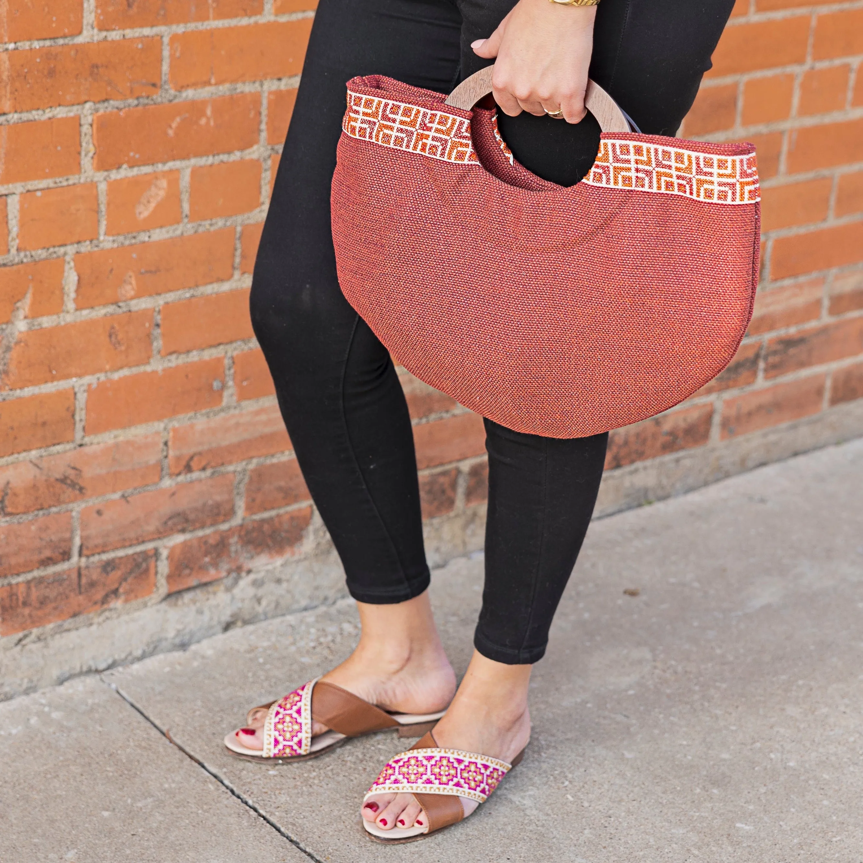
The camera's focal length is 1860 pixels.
Find the distance between the brown leather sandal at (326, 713) and the camera. In m, please. -> 1.94 m
Find the distance between the red brick at (176, 131) and the camera. In m, please. -> 2.01 m
Find the distance between the red woven handbag at (543, 261) and the camera. In m, please. -> 1.63 m
Find the distance between point (157, 315) and the camera. In m, please. -> 2.07 m
Find the distance between point (127, 690) and the camera. In m, please. -> 2.08 m
